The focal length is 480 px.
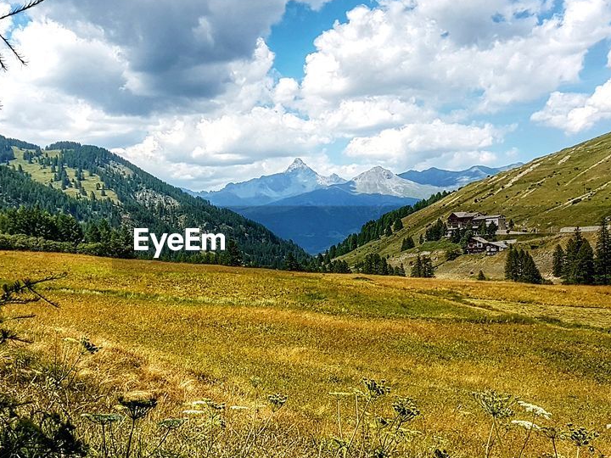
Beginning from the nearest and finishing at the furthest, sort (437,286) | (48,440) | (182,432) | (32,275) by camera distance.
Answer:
(48,440)
(182,432)
(32,275)
(437,286)

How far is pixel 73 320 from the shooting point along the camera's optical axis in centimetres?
2377

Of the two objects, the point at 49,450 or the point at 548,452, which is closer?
the point at 49,450

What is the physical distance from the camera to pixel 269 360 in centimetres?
2090

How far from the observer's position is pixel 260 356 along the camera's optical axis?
2134 cm

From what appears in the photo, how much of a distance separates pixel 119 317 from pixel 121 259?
106ft

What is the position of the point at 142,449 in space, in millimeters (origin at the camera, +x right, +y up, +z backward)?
(-1994, -2691, -5609)

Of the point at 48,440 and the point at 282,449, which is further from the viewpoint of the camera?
the point at 282,449

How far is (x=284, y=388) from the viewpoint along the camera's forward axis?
55.3 ft

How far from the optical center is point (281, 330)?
2855cm

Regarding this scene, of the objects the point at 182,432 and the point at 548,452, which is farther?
the point at 548,452

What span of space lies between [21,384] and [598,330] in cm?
3982

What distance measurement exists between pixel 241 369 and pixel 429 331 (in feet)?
56.1

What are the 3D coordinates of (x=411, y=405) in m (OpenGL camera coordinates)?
(1.26, -2.15, -5.82)

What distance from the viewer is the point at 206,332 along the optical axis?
25.5 meters

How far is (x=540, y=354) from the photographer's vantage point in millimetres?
27918

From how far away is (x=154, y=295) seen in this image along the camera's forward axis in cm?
3762

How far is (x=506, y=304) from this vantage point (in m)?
50.3

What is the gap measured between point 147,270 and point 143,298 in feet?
45.7

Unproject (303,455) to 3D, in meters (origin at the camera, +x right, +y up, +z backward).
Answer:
(-0.05, -3.48, -7.23)

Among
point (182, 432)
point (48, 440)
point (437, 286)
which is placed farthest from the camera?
point (437, 286)

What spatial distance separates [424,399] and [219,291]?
28.2m

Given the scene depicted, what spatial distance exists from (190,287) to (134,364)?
92.1 feet
